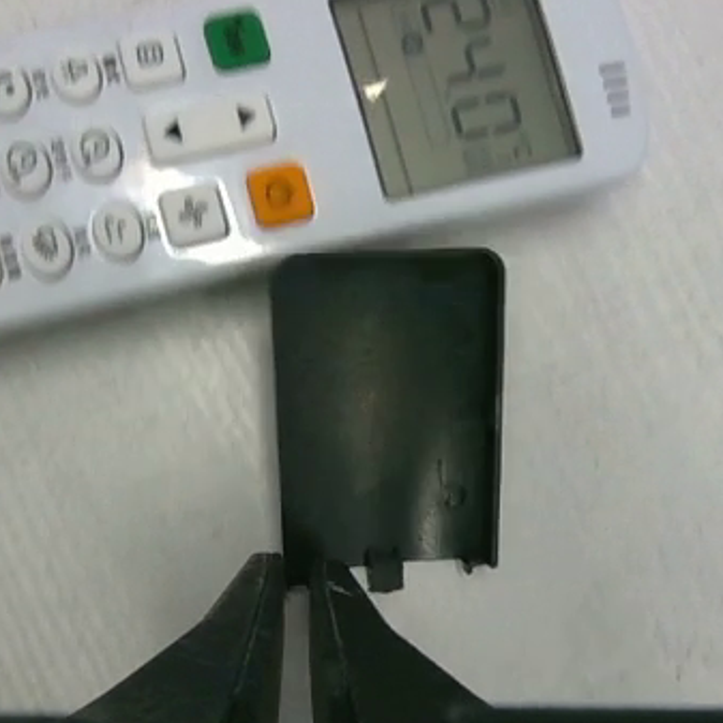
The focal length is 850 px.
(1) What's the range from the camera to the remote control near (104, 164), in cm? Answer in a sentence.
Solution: The remote control near (104, 164) has a depth from the camera of 13.0 centimeters.
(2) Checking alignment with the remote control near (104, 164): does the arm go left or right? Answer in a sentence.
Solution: The lateral correction needed for the remote control near (104, 164) is to the left.
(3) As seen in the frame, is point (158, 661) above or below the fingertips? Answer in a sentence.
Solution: In the frame, point (158, 661) is below the fingertips.
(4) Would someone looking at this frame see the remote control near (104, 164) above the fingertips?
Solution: Yes.
